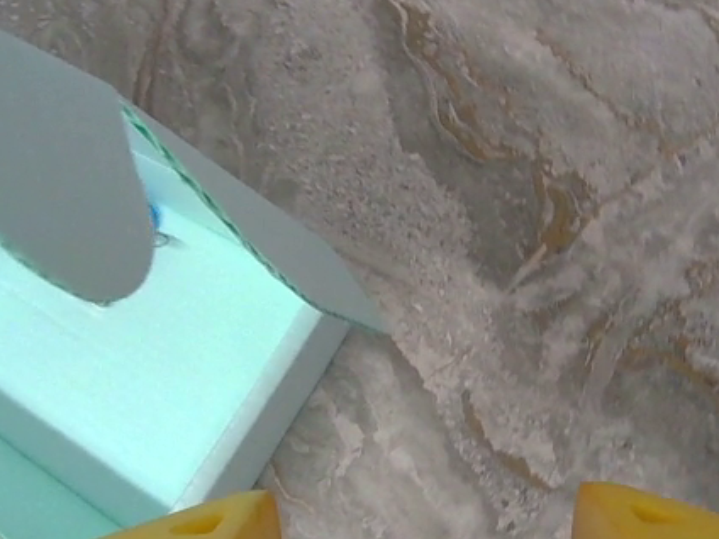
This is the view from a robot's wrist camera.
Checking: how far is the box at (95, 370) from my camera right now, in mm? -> about 237 mm
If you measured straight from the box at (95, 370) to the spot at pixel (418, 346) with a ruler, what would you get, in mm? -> about 112 mm
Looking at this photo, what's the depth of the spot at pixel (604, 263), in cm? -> about 21.6 cm
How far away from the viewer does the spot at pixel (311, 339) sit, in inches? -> about 7.9 in
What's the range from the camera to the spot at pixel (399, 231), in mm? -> about 236 mm
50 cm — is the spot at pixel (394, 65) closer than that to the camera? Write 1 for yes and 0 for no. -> 1
